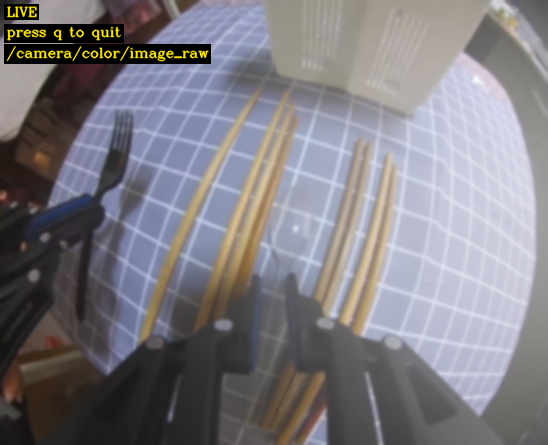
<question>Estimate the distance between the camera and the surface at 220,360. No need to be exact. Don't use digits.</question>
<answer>sixty-one millimetres</answer>
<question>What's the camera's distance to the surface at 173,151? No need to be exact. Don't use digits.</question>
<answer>one hundred sixty-two millimetres</answer>
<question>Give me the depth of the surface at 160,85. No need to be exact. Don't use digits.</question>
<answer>one hundred eighty-three millimetres</answer>
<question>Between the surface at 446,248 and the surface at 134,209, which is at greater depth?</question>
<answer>the surface at 134,209</answer>
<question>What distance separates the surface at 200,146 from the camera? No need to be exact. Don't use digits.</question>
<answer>one hundred sixty millimetres</answer>
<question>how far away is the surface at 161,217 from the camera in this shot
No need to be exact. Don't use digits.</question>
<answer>one hundred fifty-two millimetres</answer>
